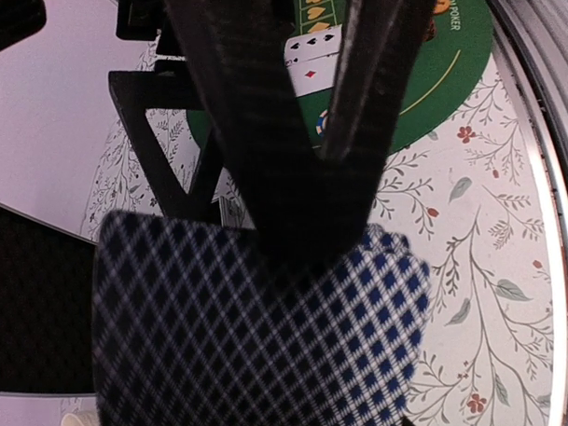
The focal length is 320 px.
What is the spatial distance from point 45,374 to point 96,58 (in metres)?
0.65

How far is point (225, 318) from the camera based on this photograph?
0.05 m

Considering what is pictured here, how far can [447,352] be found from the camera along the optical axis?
0.703 ft

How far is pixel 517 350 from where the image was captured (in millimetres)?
187

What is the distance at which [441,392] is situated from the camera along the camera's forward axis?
0.670ft

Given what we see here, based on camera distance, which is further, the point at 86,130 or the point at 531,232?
the point at 86,130

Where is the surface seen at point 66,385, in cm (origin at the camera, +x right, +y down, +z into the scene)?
(-24.6, 19.7, 26.6)

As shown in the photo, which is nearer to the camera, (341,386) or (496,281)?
(341,386)

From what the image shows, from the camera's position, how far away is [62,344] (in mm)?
288

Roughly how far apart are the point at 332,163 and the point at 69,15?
0.80 m

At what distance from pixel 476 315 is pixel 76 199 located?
65.8 centimetres

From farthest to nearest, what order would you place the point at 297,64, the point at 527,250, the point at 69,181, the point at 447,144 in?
1. the point at 69,181
2. the point at 297,64
3. the point at 447,144
4. the point at 527,250

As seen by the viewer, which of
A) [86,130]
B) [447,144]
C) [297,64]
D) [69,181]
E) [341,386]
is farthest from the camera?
[86,130]

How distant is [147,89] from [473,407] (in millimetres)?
301

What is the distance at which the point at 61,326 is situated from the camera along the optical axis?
29.6cm

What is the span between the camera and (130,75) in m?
0.12

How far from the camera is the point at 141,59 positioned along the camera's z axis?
2.229 feet

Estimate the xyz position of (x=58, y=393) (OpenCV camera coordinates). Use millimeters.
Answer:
(-247, 200, 249)

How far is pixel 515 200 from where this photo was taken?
0.22 metres

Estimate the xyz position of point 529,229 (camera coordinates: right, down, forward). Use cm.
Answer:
(20.5, 1.4, 21.1)

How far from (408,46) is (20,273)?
39.8 centimetres

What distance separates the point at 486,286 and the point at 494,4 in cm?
35.3

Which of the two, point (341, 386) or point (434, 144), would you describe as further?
point (434, 144)
